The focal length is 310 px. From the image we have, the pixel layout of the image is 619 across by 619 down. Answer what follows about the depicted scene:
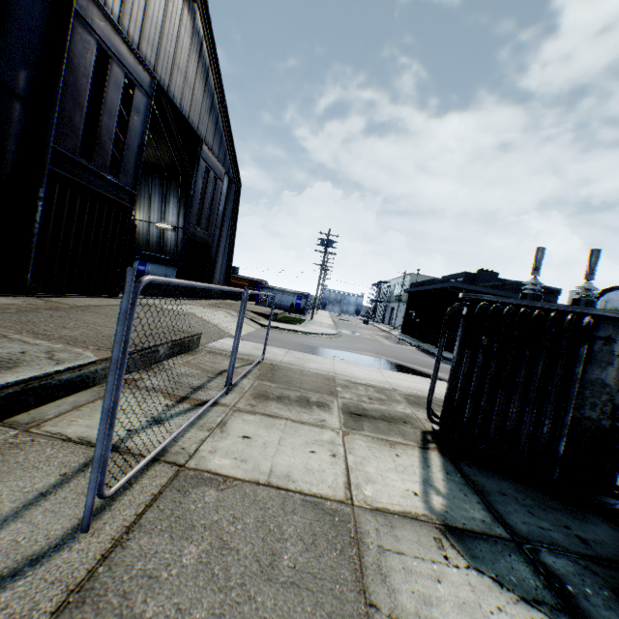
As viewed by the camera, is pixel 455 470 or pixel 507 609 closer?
pixel 507 609

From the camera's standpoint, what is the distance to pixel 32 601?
6.54ft

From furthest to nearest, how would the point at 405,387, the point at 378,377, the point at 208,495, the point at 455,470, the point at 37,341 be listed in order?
the point at 378,377, the point at 405,387, the point at 37,341, the point at 455,470, the point at 208,495

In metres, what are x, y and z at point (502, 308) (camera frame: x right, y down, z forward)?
(3.51, -0.03, 5.63)

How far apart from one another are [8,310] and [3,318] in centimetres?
110

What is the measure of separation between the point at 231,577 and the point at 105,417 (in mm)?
1612

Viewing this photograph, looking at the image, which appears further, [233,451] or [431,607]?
[233,451]

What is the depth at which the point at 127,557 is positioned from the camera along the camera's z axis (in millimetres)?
2416

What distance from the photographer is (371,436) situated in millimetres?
5668

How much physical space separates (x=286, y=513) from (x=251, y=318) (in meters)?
17.9

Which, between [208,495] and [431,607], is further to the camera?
[208,495]

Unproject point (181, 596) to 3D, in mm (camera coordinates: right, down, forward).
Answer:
(-913, 2043, 2205)

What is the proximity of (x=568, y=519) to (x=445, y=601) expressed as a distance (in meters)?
2.89

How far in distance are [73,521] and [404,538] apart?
3112 millimetres

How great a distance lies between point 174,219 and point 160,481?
30816 millimetres

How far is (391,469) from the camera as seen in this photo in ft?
15.1

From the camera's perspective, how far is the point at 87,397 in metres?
5.01

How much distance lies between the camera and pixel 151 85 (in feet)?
47.1

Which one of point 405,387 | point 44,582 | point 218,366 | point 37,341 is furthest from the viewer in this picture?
point 405,387

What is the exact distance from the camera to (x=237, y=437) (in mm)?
4648

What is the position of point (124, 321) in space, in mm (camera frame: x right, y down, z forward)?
(-1497, 98, 2502)

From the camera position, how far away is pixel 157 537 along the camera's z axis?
265 centimetres

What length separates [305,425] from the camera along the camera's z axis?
560 centimetres
